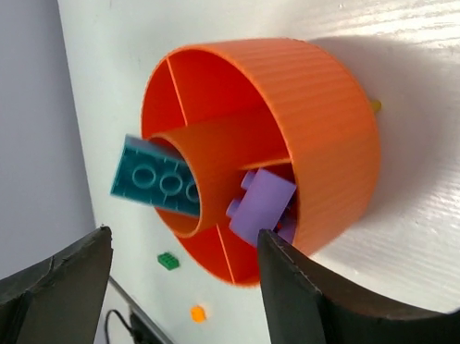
> To put a marker next to the purple block at pixel (263, 202) on the side farthest from the teal block at pixel (156, 181), should it go on the left or right of the purple block at pixel (263, 202) in the photo?
[1] left
[2] right
[2]
> If you cut the photo in half but wanted to keep the teal block at pixel (156, 181), which half would you keep, right or left?
[1] right
[2] left
[2]
> Which side of centre, right or left, is the only one the part of the orange bowl at pixel (328, 137) is present in?
[1] right
[2] left
[1]
